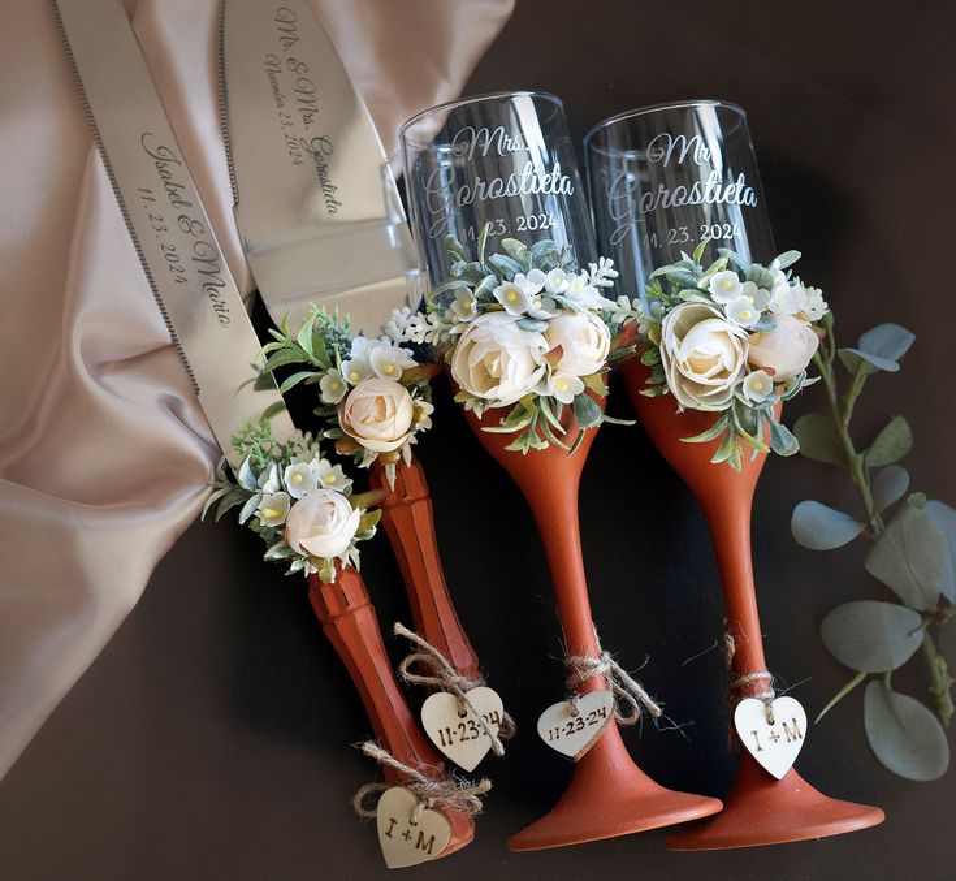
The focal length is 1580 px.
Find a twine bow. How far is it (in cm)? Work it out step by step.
Location: (419, 787)
Opposite edges: (366, 784), (480, 798)
Size in the image = sqrt((480 - 366)^2 + (798 - 784)^2) = 115 px
Actual size: about 3.5 cm
Distance from the camera = focal length * actual size / size in the image = 1580 * 3.5 / 115 = 48.1 cm
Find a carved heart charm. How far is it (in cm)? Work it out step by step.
Location: (773, 734)
Opposite edges: (751, 698), (792, 765)
Size in the image = sqrt((792 - 751)^2 + (765 - 698)^2) = 79 px
Actual size: about 2.4 cm
Distance from the camera = focal length * actual size / size in the image = 1580 * 2.4 / 79 = 48.0 cm
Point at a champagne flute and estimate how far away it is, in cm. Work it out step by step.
Location: (531, 207)
Opposite edges: (479, 98), (614, 832)
Size in the image = sqrt((614 - 479)^2 + (832 - 98)^2) = 746 px
Actual size: about 23.1 cm
Distance from the camera = focal length * actual size / size in the image = 1580 * 23.1 / 746 = 48.9 cm
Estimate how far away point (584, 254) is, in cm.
49.8
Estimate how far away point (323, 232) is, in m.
0.51
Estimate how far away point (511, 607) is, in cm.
52.4
